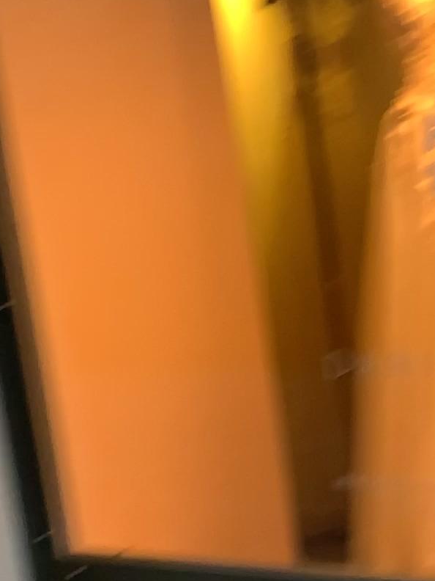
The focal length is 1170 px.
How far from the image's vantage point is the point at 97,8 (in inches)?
105

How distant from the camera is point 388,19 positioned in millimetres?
2660

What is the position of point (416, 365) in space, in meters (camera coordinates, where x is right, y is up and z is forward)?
(0.46, -0.17, 2.66)

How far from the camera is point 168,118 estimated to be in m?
2.84

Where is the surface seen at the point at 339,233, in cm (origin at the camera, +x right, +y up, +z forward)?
(39, 18, 377)

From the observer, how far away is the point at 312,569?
2188 millimetres

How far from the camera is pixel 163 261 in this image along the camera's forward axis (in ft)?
9.18

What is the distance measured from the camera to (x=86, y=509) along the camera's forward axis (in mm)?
2564

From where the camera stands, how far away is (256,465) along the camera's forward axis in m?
3.11

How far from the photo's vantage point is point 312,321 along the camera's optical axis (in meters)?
3.71

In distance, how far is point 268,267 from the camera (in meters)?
3.64

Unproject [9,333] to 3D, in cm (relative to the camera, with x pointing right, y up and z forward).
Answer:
(-42, -9, 242)
